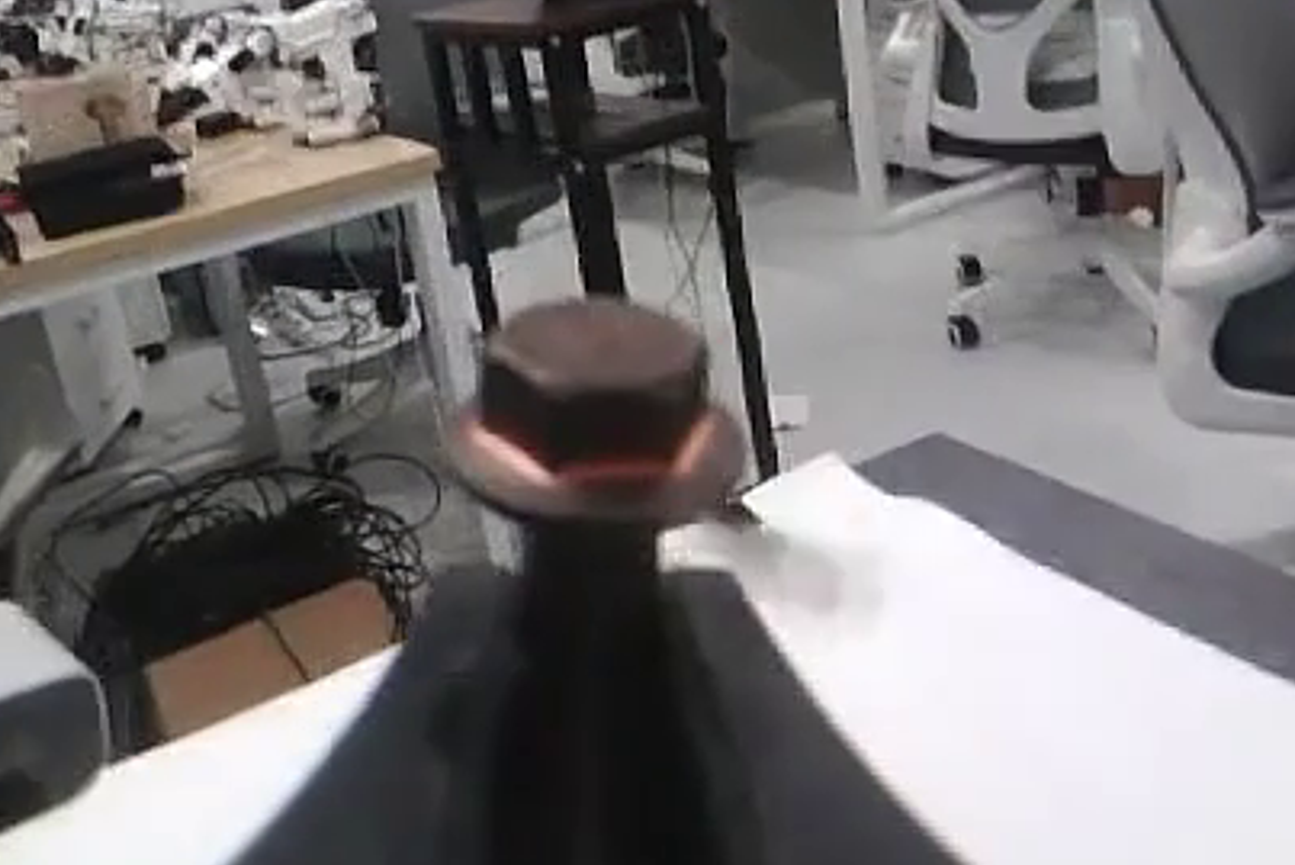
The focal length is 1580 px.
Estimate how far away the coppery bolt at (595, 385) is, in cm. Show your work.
Actual span ~ 1.4 cm
Edge pixels: (483, 385), (705, 385)
Span in the image = 705 - 483 = 222 px
Depth = focal length * actual span / span in the image = 1580 * 1.4 / 222 = 10.0 cm
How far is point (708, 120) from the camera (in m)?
2.390
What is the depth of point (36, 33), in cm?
320.6
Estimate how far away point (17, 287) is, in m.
1.673
